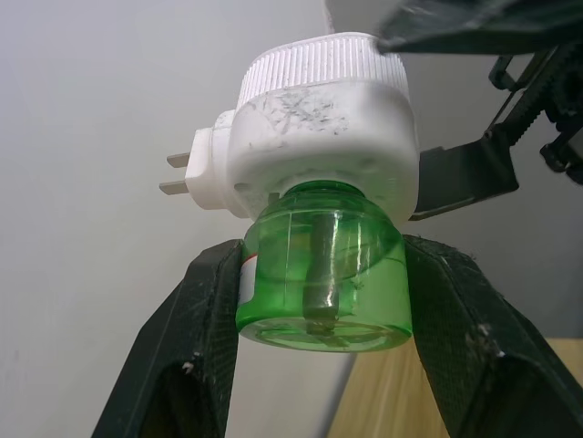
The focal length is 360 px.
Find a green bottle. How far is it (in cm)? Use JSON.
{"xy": [322, 287], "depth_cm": 7.1}
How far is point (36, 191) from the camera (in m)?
0.162
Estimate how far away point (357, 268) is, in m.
0.073
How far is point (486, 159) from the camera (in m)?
0.143
